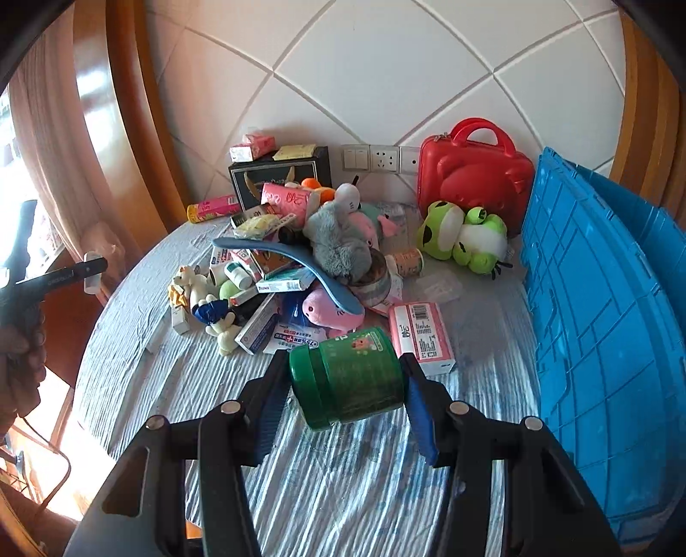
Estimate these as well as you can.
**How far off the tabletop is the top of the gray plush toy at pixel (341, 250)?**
It reaches 6.4 in.

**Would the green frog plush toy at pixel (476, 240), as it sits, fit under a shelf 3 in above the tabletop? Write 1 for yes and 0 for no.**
0

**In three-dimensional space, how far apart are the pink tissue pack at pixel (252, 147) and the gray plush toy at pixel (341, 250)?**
18.2 in

